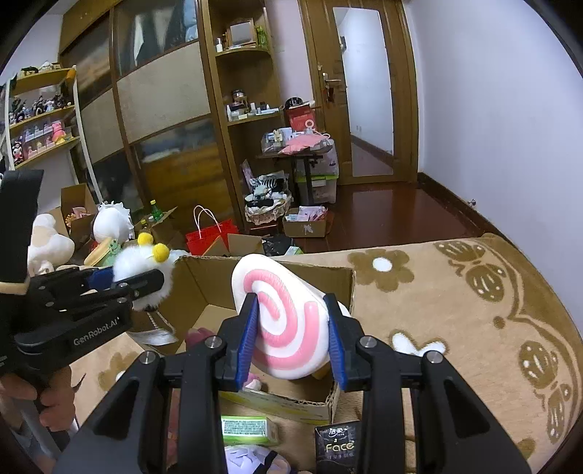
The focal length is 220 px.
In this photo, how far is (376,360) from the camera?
2.58 inches

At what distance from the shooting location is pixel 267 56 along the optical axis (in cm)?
104.9

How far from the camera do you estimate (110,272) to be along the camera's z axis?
154 millimetres

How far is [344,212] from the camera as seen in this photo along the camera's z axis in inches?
60.94

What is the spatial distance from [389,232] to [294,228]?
0.590 meters

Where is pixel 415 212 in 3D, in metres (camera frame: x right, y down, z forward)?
(0.911, -0.219, 1.452)

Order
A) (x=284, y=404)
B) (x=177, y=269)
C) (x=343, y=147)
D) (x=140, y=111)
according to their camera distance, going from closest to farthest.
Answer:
(x=284, y=404), (x=177, y=269), (x=140, y=111), (x=343, y=147)

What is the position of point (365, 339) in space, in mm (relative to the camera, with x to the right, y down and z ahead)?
(29, 37, 77)

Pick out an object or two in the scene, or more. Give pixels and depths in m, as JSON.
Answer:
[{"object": "fluffy plush", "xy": [142, 264], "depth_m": 0.158}, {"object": "box", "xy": [342, 280], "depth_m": 0.234}, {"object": "pink swirl", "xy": [288, 321], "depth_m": 0.111}, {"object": "green packet", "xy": [247, 430], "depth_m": 0.148}]

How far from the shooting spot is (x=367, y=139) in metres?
1.717

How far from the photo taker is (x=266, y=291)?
4.81 inches

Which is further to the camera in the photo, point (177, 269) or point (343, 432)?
point (177, 269)

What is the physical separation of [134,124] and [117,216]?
26.40 inches

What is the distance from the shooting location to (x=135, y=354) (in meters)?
0.276

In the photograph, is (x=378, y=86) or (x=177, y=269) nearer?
(x=177, y=269)

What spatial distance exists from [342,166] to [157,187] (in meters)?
1.471

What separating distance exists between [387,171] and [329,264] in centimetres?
182.3

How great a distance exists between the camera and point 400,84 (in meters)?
1.376
